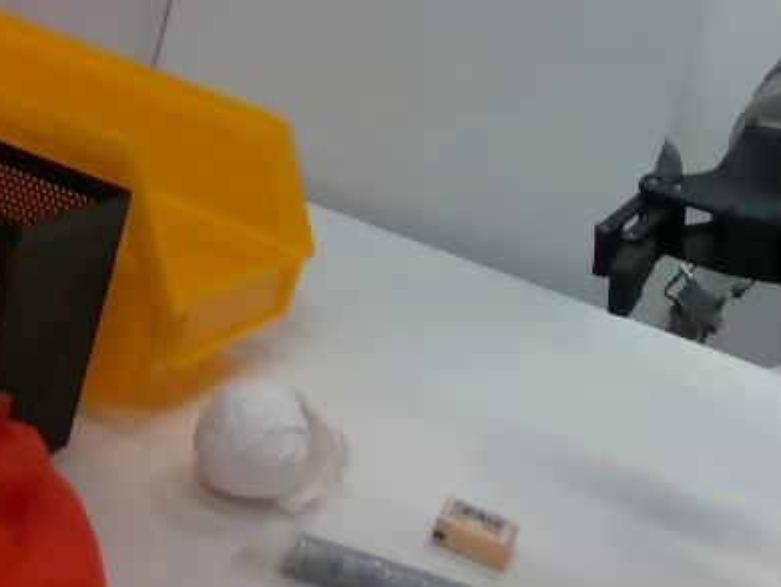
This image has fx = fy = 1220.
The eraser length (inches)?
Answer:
It's 1.3 inches long.
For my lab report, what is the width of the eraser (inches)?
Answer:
Around 0.8 inches, I'd say.
